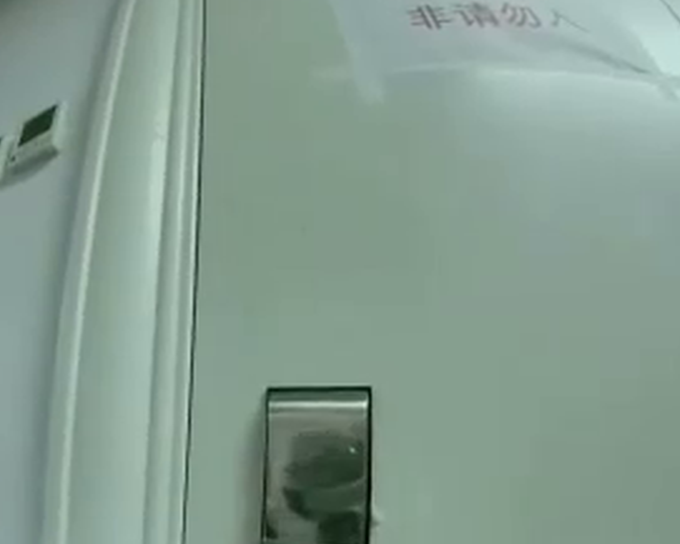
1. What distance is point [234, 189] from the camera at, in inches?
That's 12.6 in.
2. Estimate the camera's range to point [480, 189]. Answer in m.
About 0.300 m.
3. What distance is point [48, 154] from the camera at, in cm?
Estimated at 37.0 cm.
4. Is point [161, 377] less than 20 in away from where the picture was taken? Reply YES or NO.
YES
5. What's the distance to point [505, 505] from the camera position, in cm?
Depth: 21.4 cm.
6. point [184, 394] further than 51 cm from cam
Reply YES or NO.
NO
